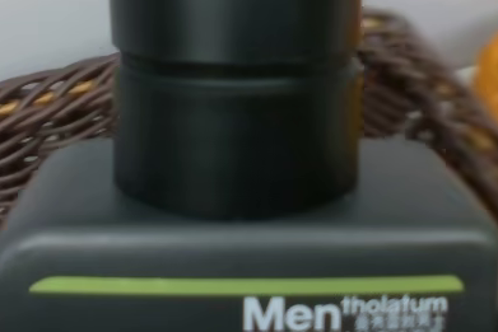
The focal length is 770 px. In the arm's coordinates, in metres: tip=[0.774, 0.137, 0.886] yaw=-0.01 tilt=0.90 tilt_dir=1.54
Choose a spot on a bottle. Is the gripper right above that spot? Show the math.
Bottle: pixel (240, 221)
Spot straight below the gripper: (229, 301)
Offset right in the picture: about -0.001 m
Offset up in the picture: about 0.001 m
Picture right, in the arm's axes = (cos(yaw), sin(yaw)) = (cos(-0.01), sin(-0.01)) = (1.000, -0.010)
Picture up, in the arm's axes = (-sin(yaw), cos(yaw)) = (0.010, 1.000)
Move = offset right * picture right + offset up * picture up = -0.001 * (1.000, -0.010) + 0.001 * (0.010, 1.000) = (-0.001, 0.001) m
New position = tip + move = (0.774, 0.137) + (-0.001, 0.001) = (0.773, 0.138) m
Distance to move = sqrt((-0.001)^2 + 0.001^2) = 0.001 m
Lined up (within 0.02 m)? 0.001 < 0.02, so yes
